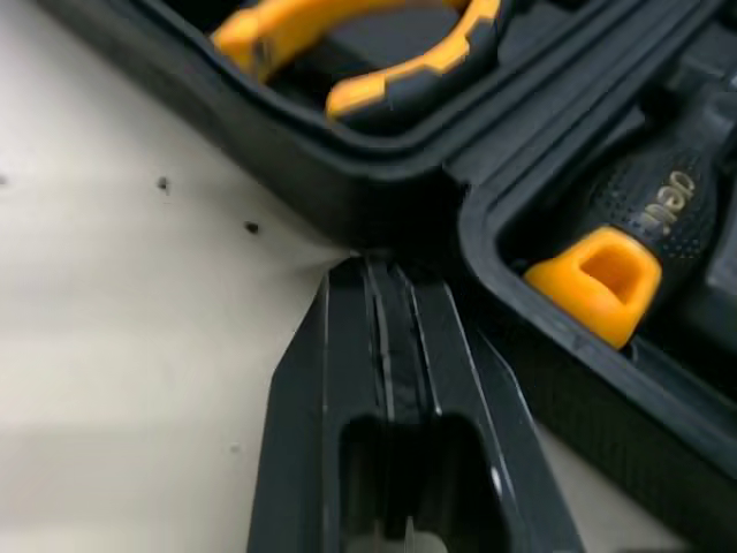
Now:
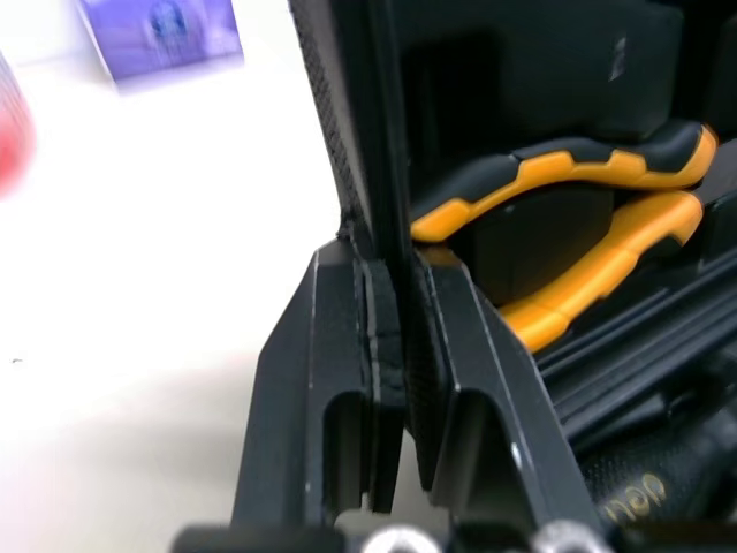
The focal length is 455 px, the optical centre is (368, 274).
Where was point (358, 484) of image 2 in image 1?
on the gripper
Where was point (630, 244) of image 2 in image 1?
out of view
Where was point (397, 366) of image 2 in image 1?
on the gripper
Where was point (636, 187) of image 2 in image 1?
out of view
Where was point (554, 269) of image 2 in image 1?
out of view
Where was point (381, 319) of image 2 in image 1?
on the gripper
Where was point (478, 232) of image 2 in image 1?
moved
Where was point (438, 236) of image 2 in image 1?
moved
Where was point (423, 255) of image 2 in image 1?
on the gripper
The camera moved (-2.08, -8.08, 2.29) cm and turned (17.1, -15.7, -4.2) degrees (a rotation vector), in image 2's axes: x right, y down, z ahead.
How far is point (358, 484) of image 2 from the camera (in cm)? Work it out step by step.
Match in image 1: it moves with the camera, so can't triangulate
Estimated depth ≈ 6.3 cm
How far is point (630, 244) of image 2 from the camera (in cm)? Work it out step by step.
Match in image 1: out of view, so can't triangulate
Estimated depth ≈ 11.0 cm
